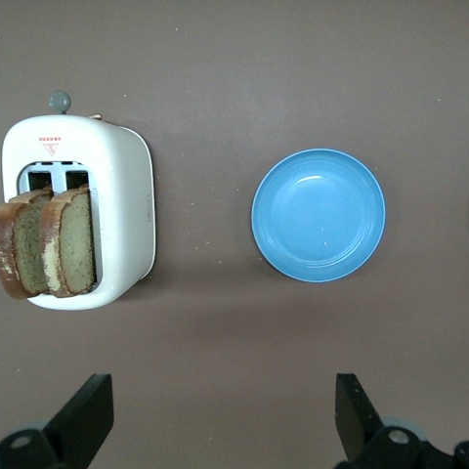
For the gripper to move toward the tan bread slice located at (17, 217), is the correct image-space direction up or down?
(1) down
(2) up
(2) up

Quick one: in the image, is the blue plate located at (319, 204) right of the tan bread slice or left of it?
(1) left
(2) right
(2) right

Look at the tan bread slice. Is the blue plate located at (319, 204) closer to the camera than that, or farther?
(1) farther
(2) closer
(1) farther

